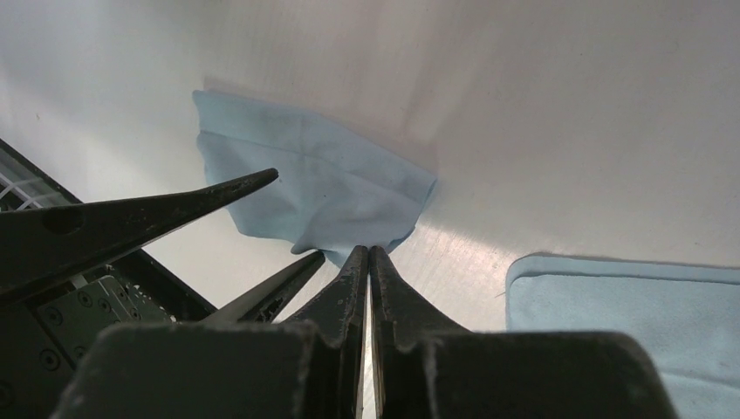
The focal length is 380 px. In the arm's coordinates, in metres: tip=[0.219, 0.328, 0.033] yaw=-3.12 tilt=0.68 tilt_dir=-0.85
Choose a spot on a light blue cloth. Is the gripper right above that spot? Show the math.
Light blue cloth: at (346, 198)
Spot straight below the gripper: (393, 229)
Offset right in the image ≈ -0.024 m
Offset up in the image ≈ 0.012 m
Image right, in the arm's axes = (cos(yaw), sin(yaw)) = (cos(-3.12), sin(-3.12)) = (-1.000, -0.022)
Image up, in the arm's axes = (-sin(yaw), cos(yaw)) = (0.022, -1.000)
Move = offset right × image right + offset up × image up = -0.024 × (-1.000, -0.022) + 0.012 × (0.022, -1.000) = (0.024, -0.011) m
Goal = tip + move = (0.219, 0.328) + (0.024, -0.011) = (0.243, 0.317) m
Length of the move = √(0.024² + (-0.011)²) = 0.026 m
Lined up (within 0.02 m)? 0.026 ≥ 0.02, so no
